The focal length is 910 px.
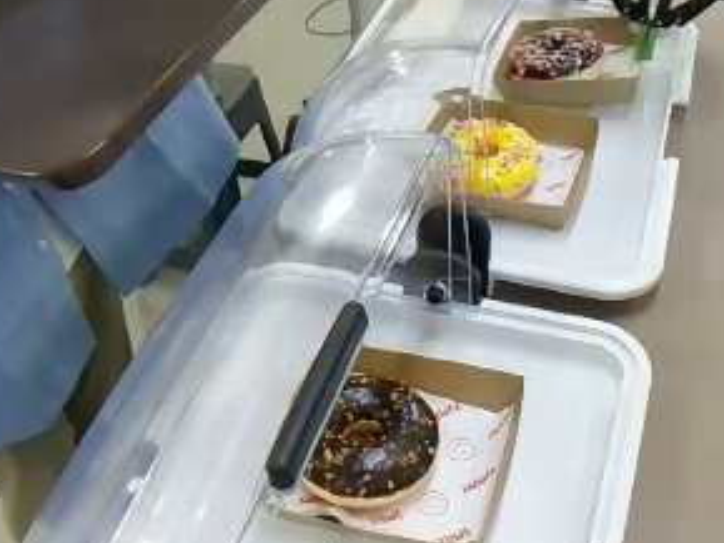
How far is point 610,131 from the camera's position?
2.964ft

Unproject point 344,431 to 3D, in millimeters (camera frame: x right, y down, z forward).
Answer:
(-13, 105, 594)

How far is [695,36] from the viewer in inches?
42.71

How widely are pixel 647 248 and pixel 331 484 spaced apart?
0.354 metres

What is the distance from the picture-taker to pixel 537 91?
2.943 ft

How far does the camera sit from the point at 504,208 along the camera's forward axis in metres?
0.785

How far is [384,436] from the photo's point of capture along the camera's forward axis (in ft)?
1.944

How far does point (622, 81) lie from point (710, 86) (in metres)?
0.196

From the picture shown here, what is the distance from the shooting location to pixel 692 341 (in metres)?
0.685

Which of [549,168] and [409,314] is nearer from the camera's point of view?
[409,314]

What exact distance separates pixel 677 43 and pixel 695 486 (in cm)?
67.3

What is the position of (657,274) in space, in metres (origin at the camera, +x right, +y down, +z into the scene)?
(0.241, 0.001, 0.717)

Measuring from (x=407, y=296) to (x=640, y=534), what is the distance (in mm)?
252

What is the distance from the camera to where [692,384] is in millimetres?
649

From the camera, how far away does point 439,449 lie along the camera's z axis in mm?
585

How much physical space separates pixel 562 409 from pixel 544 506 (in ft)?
0.282

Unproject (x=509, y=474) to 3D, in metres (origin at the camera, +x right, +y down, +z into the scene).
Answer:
(0.095, 0.134, 0.581)

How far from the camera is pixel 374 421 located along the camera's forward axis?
0.602 m
